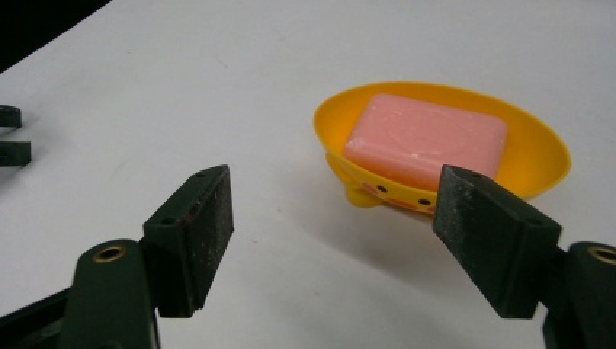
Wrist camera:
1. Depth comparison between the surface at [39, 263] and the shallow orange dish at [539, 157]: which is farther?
The surface at [39, 263].
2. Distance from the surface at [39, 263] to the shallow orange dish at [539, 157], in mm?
330 mm.
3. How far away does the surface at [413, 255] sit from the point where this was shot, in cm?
18.4 cm.
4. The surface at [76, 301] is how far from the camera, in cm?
5.3 cm.
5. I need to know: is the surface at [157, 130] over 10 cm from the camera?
Yes.
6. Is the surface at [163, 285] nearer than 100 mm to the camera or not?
Yes.
